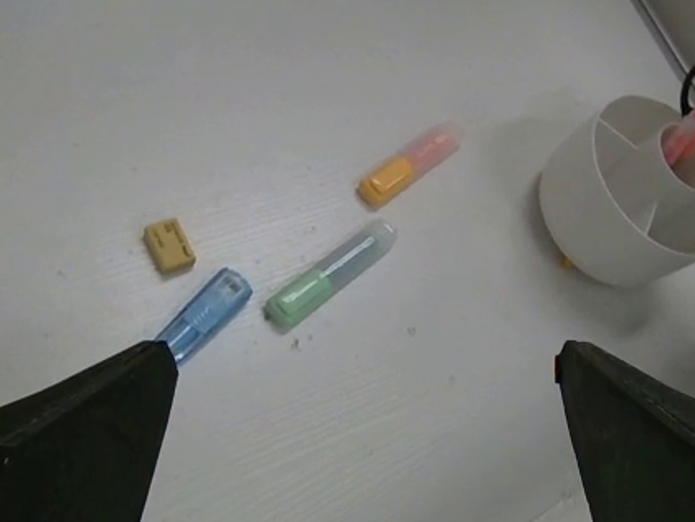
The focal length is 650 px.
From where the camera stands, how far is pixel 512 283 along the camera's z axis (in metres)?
0.526

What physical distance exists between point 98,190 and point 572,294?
38.0cm

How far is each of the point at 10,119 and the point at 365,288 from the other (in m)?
0.262

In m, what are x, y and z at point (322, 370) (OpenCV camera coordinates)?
(-0.016, 0.075, 0.442)

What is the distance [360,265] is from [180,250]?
12.8 centimetres

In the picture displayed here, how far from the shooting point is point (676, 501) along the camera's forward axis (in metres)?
0.087

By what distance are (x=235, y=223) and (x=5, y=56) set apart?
0.189m

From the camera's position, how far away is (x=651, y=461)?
96 millimetres

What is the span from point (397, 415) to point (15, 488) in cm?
37.4

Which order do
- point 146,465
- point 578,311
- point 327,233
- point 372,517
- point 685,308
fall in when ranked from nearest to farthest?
point 146,465
point 372,517
point 327,233
point 578,311
point 685,308

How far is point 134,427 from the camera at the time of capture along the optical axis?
129mm

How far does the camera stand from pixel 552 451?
0.477 meters

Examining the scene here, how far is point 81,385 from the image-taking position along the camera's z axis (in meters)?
0.115

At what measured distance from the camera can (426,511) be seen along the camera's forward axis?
0.427m

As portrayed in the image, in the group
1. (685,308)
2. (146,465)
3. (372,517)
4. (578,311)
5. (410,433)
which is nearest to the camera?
(146,465)

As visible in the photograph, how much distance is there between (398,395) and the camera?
0.453m

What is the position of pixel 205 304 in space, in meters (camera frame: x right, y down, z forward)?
(-0.090, 0.028, 0.419)

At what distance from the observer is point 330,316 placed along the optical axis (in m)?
0.460

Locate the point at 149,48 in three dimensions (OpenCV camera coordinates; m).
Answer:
(-0.147, -0.157, 0.494)

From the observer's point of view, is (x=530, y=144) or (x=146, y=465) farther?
(x=530, y=144)

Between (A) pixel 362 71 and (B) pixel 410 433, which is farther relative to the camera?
(A) pixel 362 71

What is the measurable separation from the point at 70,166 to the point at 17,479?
0.385 m

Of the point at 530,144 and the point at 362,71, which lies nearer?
the point at 362,71
